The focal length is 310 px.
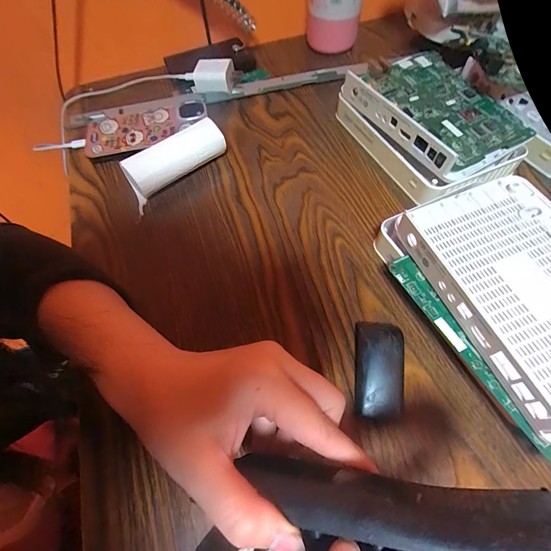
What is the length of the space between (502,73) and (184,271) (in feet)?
1.202

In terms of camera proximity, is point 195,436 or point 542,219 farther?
point 542,219

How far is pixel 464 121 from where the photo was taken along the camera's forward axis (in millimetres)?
306

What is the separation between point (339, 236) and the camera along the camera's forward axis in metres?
0.292

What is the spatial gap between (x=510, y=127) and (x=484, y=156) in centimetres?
4.6

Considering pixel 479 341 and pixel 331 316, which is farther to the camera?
pixel 331 316

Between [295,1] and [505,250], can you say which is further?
[295,1]

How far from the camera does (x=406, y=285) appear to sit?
0.763 ft

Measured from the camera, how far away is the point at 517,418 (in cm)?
18.5

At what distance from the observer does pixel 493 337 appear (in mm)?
186

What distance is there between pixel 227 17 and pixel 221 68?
73mm

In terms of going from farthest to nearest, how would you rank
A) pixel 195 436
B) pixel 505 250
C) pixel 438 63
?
pixel 438 63, pixel 505 250, pixel 195 436

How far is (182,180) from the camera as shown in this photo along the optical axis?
334 mm

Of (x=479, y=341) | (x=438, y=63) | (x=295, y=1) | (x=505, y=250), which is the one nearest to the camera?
(x=479, y=341)

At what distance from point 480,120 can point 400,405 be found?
0.937 feet

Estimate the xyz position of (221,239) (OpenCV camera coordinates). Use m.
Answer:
(-0.053, -0.035, 0.300)

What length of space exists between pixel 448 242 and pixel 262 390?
0.191m

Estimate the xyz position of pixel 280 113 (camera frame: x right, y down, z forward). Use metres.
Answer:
(0.006, -0.199, 0.379)

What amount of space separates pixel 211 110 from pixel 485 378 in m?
0.395

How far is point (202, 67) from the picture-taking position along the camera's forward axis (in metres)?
0.370

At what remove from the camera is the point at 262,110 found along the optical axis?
0.380 metres

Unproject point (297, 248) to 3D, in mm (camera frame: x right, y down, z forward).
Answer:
(20, -24, 283)

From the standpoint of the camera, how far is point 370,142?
1.071ft
